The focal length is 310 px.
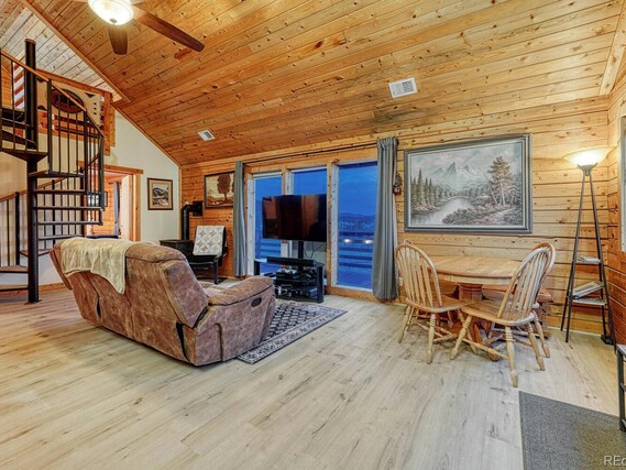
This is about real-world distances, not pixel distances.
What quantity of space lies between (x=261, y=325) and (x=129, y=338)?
1311 millimetres

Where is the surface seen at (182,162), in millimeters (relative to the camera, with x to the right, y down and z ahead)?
(-2795, -1556, 6651)

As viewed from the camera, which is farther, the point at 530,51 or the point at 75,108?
the point at 75,108

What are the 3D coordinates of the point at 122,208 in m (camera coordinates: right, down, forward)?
(-4.08, -0.56, 6.70)

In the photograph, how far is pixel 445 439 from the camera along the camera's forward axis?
155 centimetres

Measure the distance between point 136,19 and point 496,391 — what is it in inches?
149

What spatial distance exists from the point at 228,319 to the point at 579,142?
12.5 ft

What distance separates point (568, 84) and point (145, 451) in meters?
4.40

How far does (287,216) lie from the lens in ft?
15.9

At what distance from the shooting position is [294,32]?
10.8ft

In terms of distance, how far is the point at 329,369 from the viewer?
2.32 m

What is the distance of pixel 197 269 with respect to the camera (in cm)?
569

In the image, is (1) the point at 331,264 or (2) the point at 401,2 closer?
(2) the point at 401,2

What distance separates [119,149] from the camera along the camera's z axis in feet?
19.1

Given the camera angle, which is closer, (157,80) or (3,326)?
(3,326)

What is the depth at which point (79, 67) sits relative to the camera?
5.18 metres

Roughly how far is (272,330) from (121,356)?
4.21 ft

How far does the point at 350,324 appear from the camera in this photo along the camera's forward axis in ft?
11.1

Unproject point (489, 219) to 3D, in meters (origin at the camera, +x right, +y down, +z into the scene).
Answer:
(2.06, -0.18, 3.50)

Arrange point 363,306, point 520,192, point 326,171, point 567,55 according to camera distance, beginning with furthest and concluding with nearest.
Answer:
point 326,171 > point 363,306 > point 520,192 > point 567,55

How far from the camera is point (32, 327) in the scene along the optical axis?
3281mm

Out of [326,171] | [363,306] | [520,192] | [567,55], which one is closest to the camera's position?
[567,55]

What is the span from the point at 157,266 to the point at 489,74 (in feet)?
11.5
